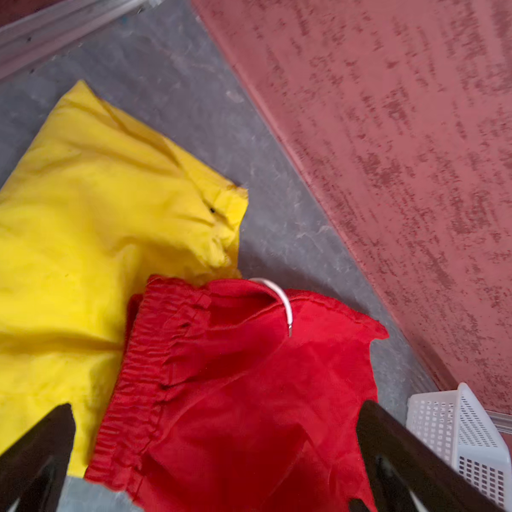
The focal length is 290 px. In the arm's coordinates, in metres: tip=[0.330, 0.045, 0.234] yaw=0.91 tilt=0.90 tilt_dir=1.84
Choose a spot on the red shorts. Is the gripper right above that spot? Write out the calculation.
Red shorts: at (242, 398)
Going straight down, the gripper lands at: (79, 360)
Error right in the picture ≈ 0.183 m
Error up in the picture ≈ -0.054 m
Picture right, in the arm's axes = (cos(yaw), sin(yaw)) = (cos(0.91), sin(0.91)) = (0.614, 0.790)
Picture up, in the arm's axes = (-sin(yaw), cos(yaw)) = (-0.790, 0.614)
Move = error right · picture right + error up · picture up = 0.183 · (0.614, 0.790) + (-0.054) · (-0.790, 0.614) = (0.155, 0.111) m
Goal = tip + move = (0.330, 0.045) + (0.155, 0.111) = (0.485, 0.156) m
Distance to move = √(0.155² + 0.111²) = 0.191 m
Lined up (within 0.02 m)? 0.191 ≥ 0.02, so no
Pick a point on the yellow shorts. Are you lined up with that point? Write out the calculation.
Yellow shorts: at (56, 274)
Going straight down, the gripper lands at: (79, 360)
Error right in the picture ≈ -0.023 m
Error up in the picture ≈ 0.066 m
Picture right, in the arm's axes = (cos(yaw), sin(yaw)) = (cos(0.91), sin(0.91)) = (0.614, 0.790)
Picture up, in the arm's axes = (-sin(yaw), cos(yaw)) = (-0.790, 0.614)
Move = error right · picture right + error up · picture up = -0.023 · (0.614, 0.790) + 0.066 · (-0.790, 0.614) = (-0.066, 0.022) m
Goal = tip + move = (0.330, 0.045) + (-0.066, 0.022) = (0.264, 0.067) m
Distance to move = √((-0.066)² + 0.022²) = 0.070 m
Lined up (within 0.02 m)? 0.070 ≥ 0.02, so no
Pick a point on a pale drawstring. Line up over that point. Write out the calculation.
Pale drawstring: at (289, 312)
Going straight down, the gripper lands at: (79, 360)
Error right in the picture ≈ 0.218 m
Error up in the picture ≈ 0.036 m
Picture right, in the arm's axes = (cos(yaw), sin(yaw)) = (cos(0.91), sin(0.91)) = (0.614, 0.790)
Picture up, in the arm's axes = (-sin(yaw), cos(yaw)) = (-0.790, 0.614)
Move = error right · picture right + error up · picture up = 0.218 · (0.614, 0.790) + 0.036 · (-0.790, 0.614) = (0.105, 0.194) m
Goal = tip + move = (0.330, 0.045) + (0.105, 0.194) = (0.435, 0.239) m
Distance to move = √(0.105² + 0.194²) = 0.221 m
Lined up before moving (within 0.02 m)? 0.221 ≥ 0.02, so no
